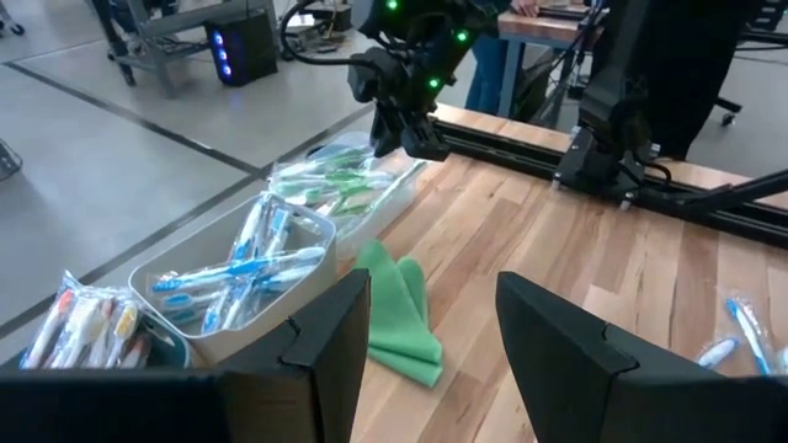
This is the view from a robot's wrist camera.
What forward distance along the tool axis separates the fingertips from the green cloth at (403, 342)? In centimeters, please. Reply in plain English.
The fingertips would draw level with the green cloth at (403, 342) after a forward move of 25.9 centimeters.

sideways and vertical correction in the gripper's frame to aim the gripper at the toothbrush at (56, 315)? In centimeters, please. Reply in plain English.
Aligning the claw with the toothbrush at (56, 315) in the gripper's own frame takes 32.3 centimeters to the left and 14.6 centimeters down.

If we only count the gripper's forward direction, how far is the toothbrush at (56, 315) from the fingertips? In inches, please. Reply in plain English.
In the gripper's forward direction, the gap from the tips to the toothbrush at (56, 315) measures 8.4 inches.

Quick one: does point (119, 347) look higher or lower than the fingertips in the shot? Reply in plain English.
In the shot, point (119, 347) appears lower than the fingertips.

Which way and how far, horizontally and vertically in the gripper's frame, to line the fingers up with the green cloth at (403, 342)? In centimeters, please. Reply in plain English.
Aligning the claw with the green cloth at (403, 342) in the gripper's frame takes 0.4 centimeters to the left and 20.7 centimeters down.

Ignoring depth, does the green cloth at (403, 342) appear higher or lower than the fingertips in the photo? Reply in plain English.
In the photo, the green cloth at (403, 342) appears lower than the fingertips.

